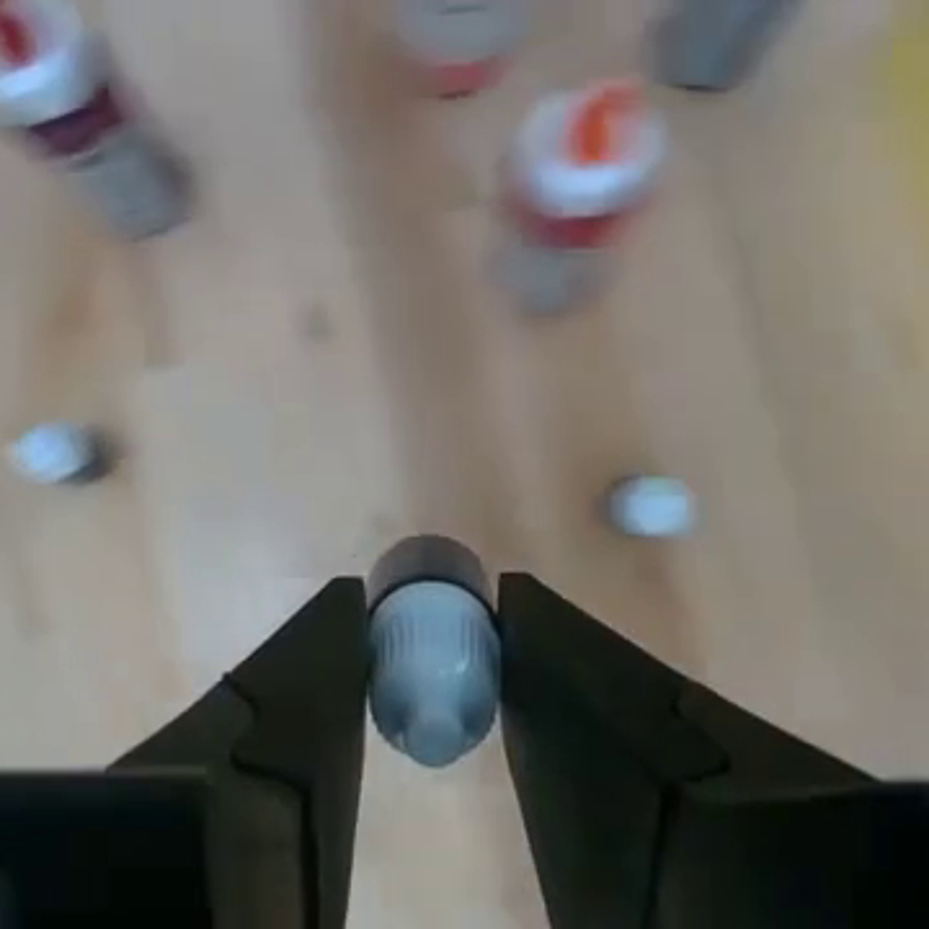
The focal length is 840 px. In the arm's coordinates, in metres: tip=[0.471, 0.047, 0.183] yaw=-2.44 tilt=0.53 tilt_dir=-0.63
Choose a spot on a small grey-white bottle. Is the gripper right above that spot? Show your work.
Small grey-white bottle: at (432, 643)
Going straight down, the gripper lands at: (440, 617)
Offset right in the picture: about 0.000 m
Offset up in the picture: about -0.003 m
Picture right, in the arm's axes = (cos(yaw), sin(yaw)) = (cos(-2.44), sin(-2.44)) = (-0.764, -0.645)
Picture up, in the arm's axes = (-sin(yaw), cos(yaw)) = (0.645, -0.764)
Move = offset right * picture right + offset up * picture up = 0.000 * (-0.764, -0.645) + (-0.003) * (0.645, -0.764) = (-0.002, 0.002) m
Goal = tip + move = (0.471, 0.047) + (-0.002, 0.002) = (0.469, 0.049) m
Length of the move = sqrt((-0.002)^2 + 0.002^2) = 0.003 m
Lined up (within 0.02 m)? 0.003 < 0.02, so yes
